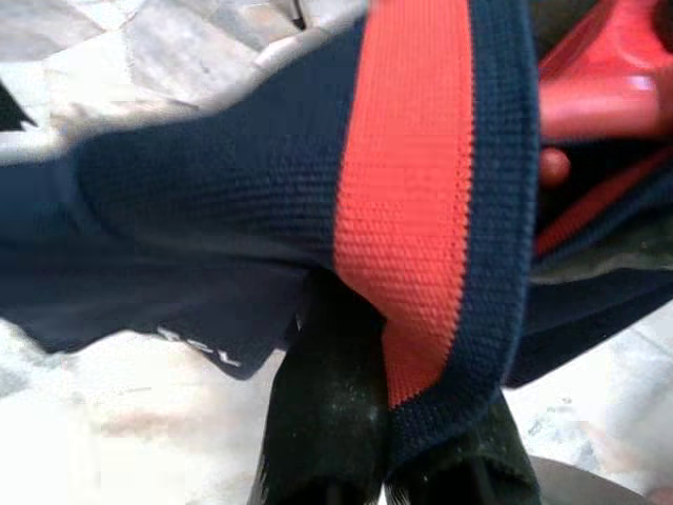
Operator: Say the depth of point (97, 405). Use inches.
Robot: 27.1
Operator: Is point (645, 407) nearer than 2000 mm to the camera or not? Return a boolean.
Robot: true
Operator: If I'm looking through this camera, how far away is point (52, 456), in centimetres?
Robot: 65.4
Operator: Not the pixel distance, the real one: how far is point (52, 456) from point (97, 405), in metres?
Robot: 0.088
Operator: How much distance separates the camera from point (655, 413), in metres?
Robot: 0.919
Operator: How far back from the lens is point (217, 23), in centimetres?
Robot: 101.4
